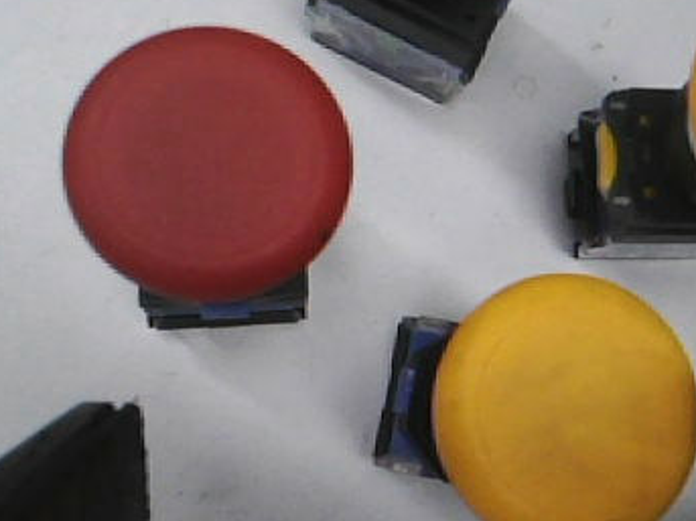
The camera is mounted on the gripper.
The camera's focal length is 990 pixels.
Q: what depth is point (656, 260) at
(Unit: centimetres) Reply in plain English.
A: I'd say 21.9 centimetres.
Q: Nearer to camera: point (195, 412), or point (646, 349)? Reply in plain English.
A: Point (646, 349).
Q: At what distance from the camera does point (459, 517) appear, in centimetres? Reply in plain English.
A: Point (459, 517) sits about 20.6 centimetres away.
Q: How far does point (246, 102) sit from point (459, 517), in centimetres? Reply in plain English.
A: Close to 10.8 centimetres.
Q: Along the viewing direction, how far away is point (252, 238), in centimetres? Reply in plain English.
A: 13.5 centimetres, roughly.
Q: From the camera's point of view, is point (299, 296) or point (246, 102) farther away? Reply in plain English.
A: It's point (299, 296).
